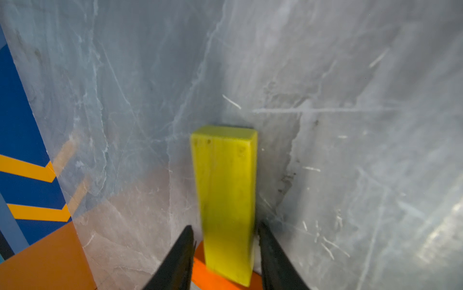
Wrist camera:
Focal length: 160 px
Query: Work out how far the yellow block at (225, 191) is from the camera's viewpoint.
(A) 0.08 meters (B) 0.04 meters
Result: (A) 0.08 meters
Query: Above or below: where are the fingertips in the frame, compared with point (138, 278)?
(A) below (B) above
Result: (B) above
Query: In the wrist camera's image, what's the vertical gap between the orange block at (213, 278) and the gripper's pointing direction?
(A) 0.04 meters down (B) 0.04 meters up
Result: (A) 0.04 meters down
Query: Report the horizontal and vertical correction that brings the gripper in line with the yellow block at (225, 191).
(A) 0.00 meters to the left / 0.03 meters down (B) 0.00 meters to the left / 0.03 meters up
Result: (B) 0.00 meters to the left / 0.03 meters up
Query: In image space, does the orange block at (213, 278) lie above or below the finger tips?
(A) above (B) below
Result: (B) below
